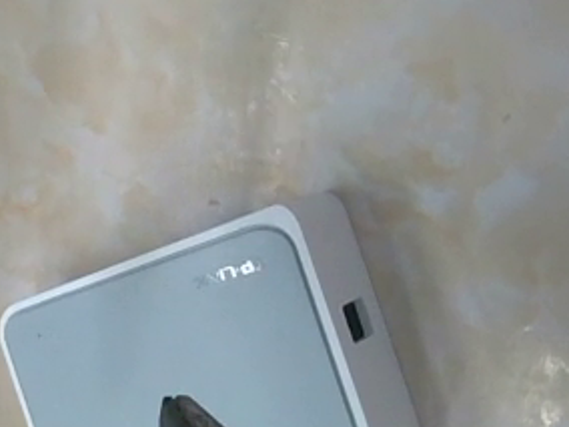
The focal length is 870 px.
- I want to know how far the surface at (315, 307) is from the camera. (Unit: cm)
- Approximately 18.8 cm.
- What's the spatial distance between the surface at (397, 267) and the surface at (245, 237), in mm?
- My estimate is 34 mm.
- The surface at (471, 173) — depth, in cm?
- Around 19.2 cm.
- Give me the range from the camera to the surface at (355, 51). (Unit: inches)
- Depth: 7.9 in.
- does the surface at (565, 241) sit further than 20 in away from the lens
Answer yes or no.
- no
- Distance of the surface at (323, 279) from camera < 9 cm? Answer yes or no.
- no
